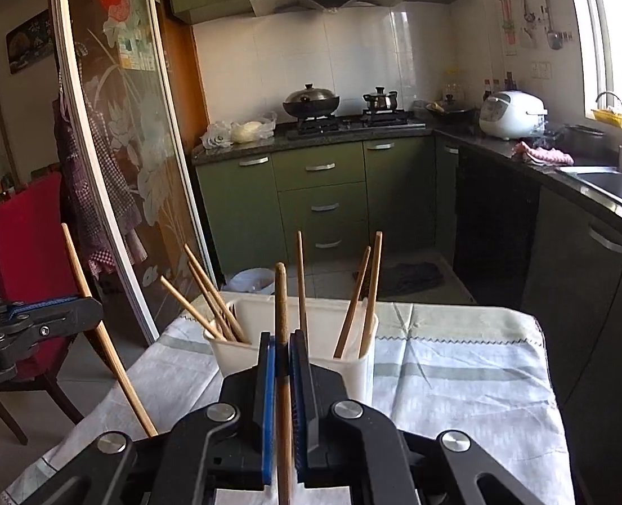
The z-distance from the camera to point <28, 268> is 2.7 feet.
Point <230, 205> lies at roughly 5.9 feet from the camera.
The scene depth at point <107, 261> is 4.1 feet.
Weighing point <488, 387> against point <375, 4> for camera distance, the nearer is point <488, 387>.
The distance between the lens and point <81, 223> is 3.6 feet.
Along the camera's viewing axis, point <443, 75> is 6.7 feet out.
The Euclidean distance from point <230, 205> to point <488, 387> measures 5.3 feet.
